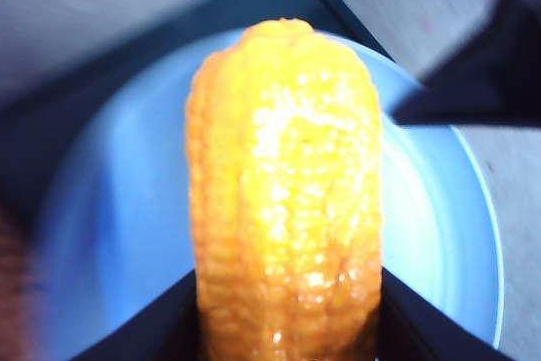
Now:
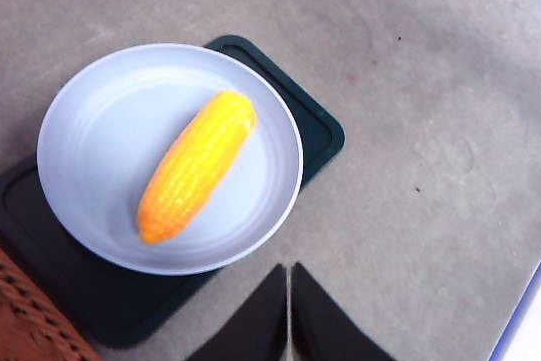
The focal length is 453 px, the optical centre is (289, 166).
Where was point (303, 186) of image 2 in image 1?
hidden
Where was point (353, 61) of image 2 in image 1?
[431, 6]
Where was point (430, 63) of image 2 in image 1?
hidden
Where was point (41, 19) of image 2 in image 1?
out of view
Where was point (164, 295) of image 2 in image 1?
hidden
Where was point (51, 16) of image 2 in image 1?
out of view
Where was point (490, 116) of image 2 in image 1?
out of view
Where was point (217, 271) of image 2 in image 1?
hidden
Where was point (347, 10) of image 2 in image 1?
out of view
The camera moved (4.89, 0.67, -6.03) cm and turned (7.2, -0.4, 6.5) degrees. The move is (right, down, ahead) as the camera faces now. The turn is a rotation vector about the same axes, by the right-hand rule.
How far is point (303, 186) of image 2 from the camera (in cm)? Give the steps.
Same point in image 1: hidden, so can't triangulate
Depth ≈ 40.5 cm
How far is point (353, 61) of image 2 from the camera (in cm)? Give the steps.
Same point in image 1: (431, 6)
Lens distortion: small
Without the rotation = (431, 6) rotated by (-7.2, 0.4, -6.5) degrees = (414, 53)
Disparity in x = 414 − 353 = 61 px
Pixels from centre = 414 − 289 = 125 px
Depth = (focal length × move right − pixels from centre × move ahead) / disparity = (453 × 4.89 − 125 × (-6.03)) / 61 = (2215.17 − (-753.75)) / 61 = 2968.92 / 61 = 48.7 cm
